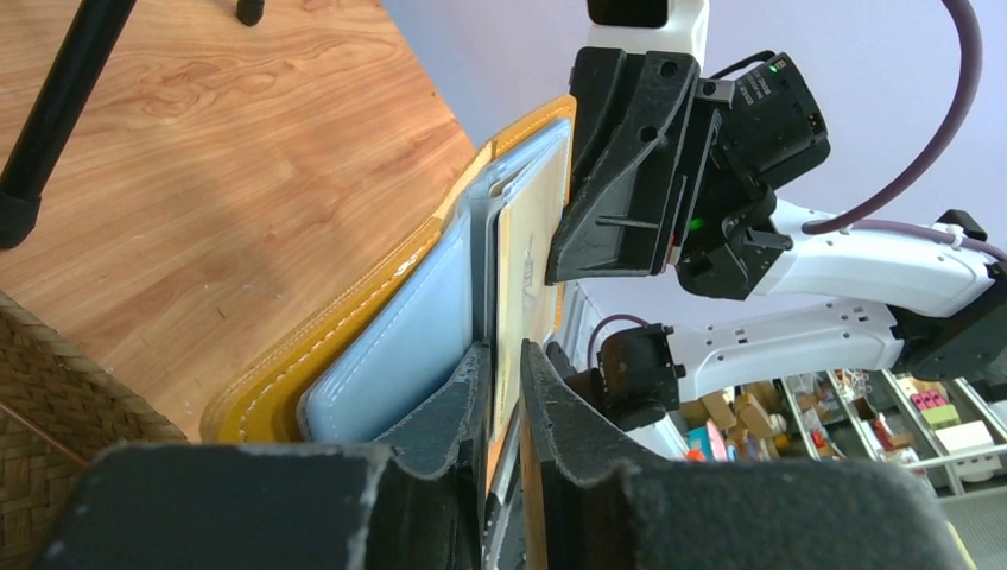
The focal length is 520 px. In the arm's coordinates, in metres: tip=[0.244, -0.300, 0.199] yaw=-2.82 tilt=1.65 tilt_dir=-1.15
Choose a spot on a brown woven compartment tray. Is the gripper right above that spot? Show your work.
Brown woven compartment tray: pixel (71, 412)
Where the gripper would land: (178, 512)
Offset right in the picture ≈ -0.061 m
Offset up in the picture ≈ 0.009 m
Picture right, in the arm's axes = (cos(yaw), sin(yaw)) = (cos(-2.82), sin(-2.82)) = (-0.949, -0.316)
Picture up, in the arm's axes = (-sin(yaw), cos(yaw)) = (0.316, -0.949)
Move = offset right × picture right + offset up × picture up = -0.061 × (-0.949, -0.316) + 0.009 × (0.316, -0.949) = (0.061, 0.011) m
Goal = tip + move = (0.244, -0.300) + (0.061, 0.011) = (0.305, -0.289) m
Length of the move = √(0.061² + 0.011²) = 0.062 m
Lined up (within 0.02 m)? 0.062 ≥ 0.02, so no
